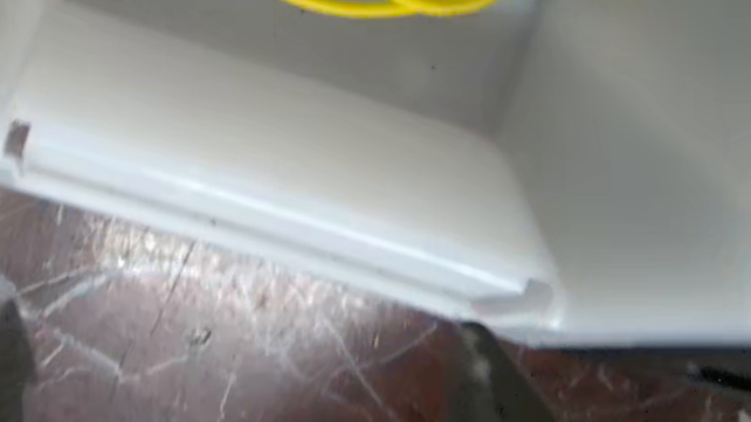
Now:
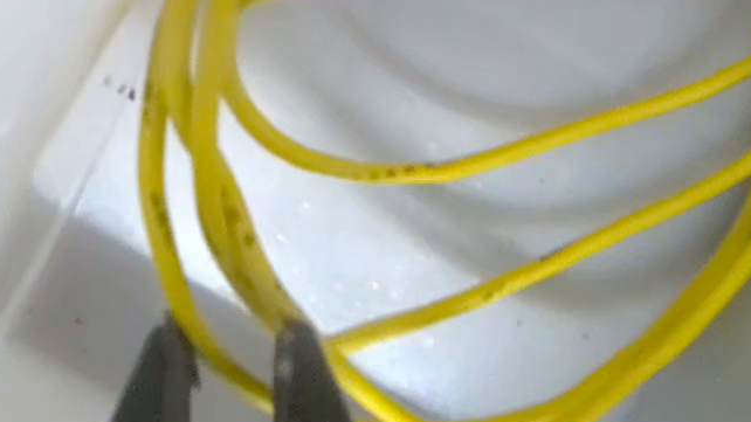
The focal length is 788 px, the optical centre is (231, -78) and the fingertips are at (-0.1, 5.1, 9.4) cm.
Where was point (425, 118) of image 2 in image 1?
out of view
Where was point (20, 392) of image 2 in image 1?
[81, 35]
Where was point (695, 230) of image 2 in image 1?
out of view
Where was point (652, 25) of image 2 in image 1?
out of view
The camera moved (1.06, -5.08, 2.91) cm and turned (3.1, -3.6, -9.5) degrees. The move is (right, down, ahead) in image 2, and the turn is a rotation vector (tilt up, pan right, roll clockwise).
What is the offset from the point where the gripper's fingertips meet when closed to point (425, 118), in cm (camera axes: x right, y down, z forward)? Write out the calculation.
Match in image 1: out of view, so can't triangulate
Estimated depth ~ 12.9 cm
Right of the camera ~ 3.2 cm
Down from the camera ~ 3.0 cm
Offset = (right, down, depth) - fingertips = (3.2, 3.0, 12.9) - (-0.1, 5.1, 9.4) = (3.3, -2.1, 3.5) cm
Between the fingers? no
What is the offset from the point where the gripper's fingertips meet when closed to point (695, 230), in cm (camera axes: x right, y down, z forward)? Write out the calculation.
Match in image 1: out of view, so can't triangulate
Estimated depth ~ 12.8 cm
Right of the camera ~ 7.5 cm
Down from the camera ~ 4.7 cm
Offset = (right, down, depth) - fingertips = (7.5, 4.7, 12.8) - (-0.1, 5.1, 9.4) = (7.6, -0.4, 3.4) cm
Between the fingers? no
